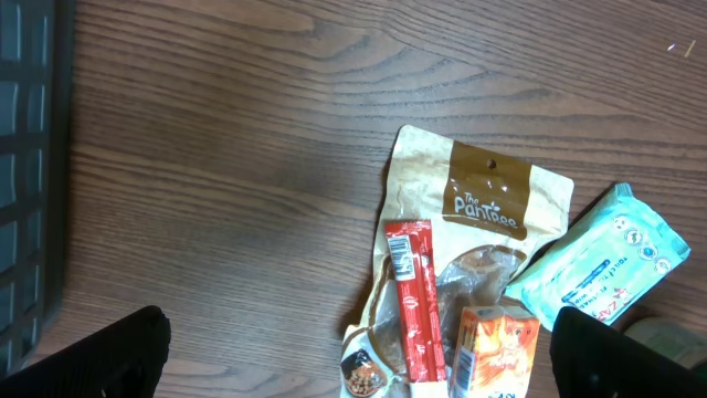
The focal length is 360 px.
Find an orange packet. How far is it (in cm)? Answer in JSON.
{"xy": [497, 348], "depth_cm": 25.0}
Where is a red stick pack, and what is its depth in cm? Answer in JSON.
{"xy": [414, 289], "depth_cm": 26.4}
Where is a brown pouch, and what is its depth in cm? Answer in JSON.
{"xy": [486, 199], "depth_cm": 27.0}
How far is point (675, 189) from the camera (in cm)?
30.9
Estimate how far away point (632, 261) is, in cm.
28.4
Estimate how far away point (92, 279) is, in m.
0.271
